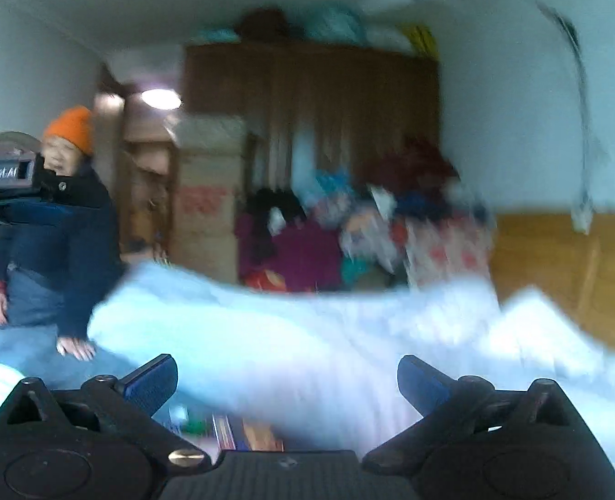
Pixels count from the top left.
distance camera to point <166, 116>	197.1 cm
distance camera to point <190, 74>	225.4 cm
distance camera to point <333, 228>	203.7 cm
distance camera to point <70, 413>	6.0 cm
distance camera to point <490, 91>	144.2 cm
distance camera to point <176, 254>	199.5 cm
